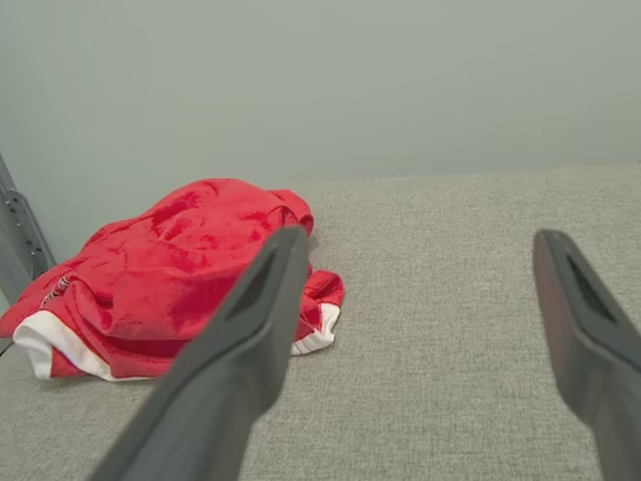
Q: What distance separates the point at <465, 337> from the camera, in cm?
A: roughly 28.9 cm
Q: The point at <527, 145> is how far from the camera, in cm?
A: roughly 73.9 cm
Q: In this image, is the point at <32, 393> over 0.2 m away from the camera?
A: yes
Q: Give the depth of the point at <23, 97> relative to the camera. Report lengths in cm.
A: roughly 85.8 cm
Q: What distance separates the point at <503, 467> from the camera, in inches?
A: roughly 8.9 in
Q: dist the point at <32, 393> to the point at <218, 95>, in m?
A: roughly 0.542 m
